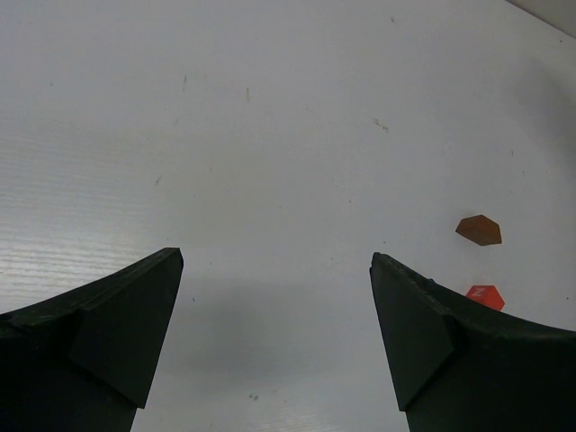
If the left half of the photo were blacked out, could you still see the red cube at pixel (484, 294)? Yes.
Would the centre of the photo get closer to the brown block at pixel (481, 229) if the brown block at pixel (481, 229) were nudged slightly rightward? No.
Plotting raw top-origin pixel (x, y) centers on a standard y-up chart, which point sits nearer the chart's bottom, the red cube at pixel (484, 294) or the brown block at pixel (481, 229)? The brown block.
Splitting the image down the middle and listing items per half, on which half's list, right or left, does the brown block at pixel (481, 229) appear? Right.
